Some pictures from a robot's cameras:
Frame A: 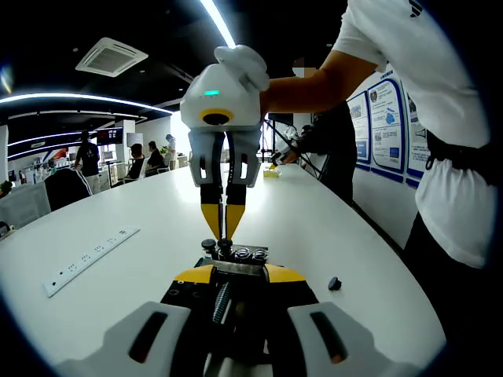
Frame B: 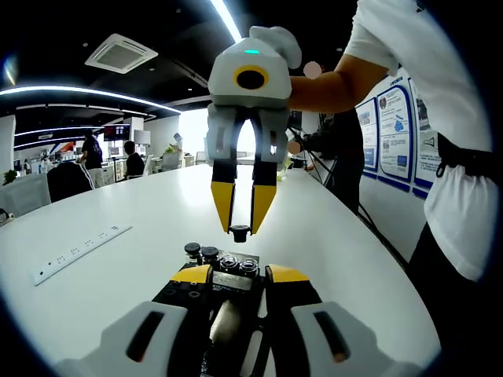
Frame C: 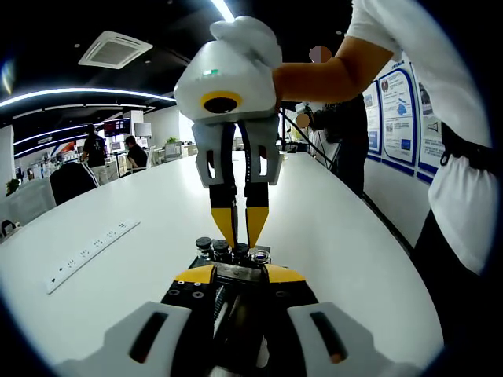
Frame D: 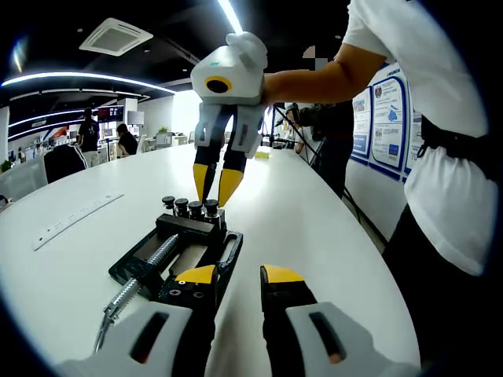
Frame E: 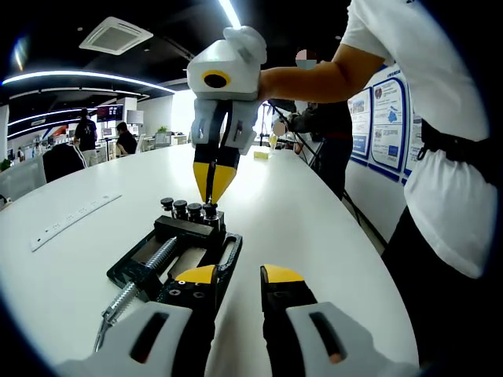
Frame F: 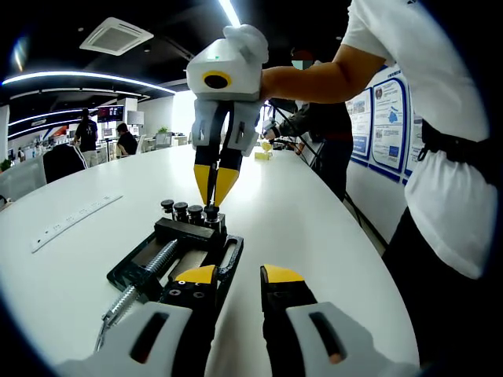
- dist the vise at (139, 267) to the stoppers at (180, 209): 9.5 centimetres
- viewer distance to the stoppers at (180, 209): 19.7 centimetres
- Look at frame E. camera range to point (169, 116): 527.9 centimetres
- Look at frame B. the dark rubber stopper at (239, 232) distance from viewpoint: 15.0 centimetres
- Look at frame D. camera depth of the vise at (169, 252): 15.6 centimetres
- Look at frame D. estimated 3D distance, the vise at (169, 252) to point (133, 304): 7.5 centimetres
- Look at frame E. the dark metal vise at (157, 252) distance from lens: 14.6 centimetres
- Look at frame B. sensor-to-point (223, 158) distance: 15.5 centimetres
